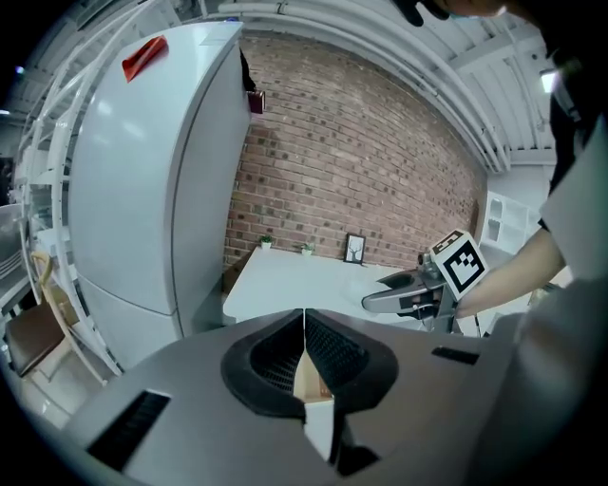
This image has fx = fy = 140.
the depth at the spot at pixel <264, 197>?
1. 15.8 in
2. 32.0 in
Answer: 2. 32.0 in
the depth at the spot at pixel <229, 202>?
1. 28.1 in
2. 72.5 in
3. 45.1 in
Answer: 1. 28.1 in
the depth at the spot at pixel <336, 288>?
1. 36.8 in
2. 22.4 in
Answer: 2. 22.4 in
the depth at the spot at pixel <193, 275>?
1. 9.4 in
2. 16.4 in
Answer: 2. 16.4 in
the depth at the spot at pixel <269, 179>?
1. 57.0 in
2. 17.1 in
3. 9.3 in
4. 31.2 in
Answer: 4. 31.2 in
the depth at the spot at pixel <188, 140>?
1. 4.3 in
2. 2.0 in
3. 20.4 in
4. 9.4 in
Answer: 4. 9.4 in
